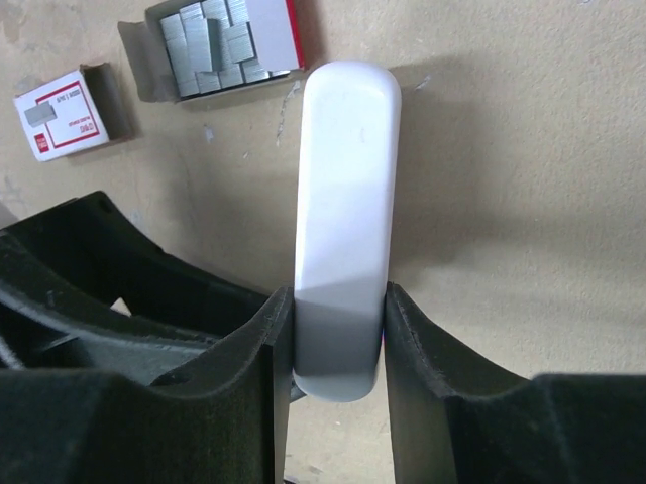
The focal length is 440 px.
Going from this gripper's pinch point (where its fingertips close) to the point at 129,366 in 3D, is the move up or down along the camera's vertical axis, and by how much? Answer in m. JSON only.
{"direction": "down", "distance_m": 0.026}

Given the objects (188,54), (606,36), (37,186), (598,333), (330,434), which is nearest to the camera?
(606,36)

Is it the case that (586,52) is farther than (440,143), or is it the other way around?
(440,143)

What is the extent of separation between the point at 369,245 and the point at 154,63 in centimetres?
14.1

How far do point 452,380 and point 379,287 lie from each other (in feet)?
0.198

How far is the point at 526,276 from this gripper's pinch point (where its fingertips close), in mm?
75

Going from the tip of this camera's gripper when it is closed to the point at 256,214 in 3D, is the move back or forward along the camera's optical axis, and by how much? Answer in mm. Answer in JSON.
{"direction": "forward", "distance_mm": 70}

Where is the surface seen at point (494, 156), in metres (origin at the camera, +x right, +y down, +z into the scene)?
(0.062, -0.031, 0.156)

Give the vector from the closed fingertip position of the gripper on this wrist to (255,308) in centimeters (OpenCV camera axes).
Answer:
(-3.7, 1.4, 5.9)

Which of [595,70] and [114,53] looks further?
[114,53]

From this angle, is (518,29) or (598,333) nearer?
(518,29)

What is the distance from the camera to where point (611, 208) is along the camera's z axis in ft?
0.472

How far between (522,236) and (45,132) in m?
0.252

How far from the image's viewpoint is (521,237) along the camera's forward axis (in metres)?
0.162

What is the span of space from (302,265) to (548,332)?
0.108 metres

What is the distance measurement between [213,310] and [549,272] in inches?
5.77

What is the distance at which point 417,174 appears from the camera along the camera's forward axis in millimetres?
173

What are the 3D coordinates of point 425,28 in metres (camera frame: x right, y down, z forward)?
(0.036, -0.075, 0.153)

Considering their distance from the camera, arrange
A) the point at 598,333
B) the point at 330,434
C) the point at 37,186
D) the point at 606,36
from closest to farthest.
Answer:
the point at 606,36
the point at 598,333
the point at 330,434
the point at 37,186

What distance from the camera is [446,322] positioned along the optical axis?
19.0 cm

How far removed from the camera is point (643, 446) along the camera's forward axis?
0.029m

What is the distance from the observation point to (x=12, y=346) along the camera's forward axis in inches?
5.63

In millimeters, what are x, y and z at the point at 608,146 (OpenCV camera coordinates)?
(93, -31, 138)

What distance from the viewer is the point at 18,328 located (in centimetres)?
14.6

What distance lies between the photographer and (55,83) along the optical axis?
232 millimetres

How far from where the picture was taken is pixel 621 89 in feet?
0.431

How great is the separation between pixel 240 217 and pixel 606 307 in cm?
16.6
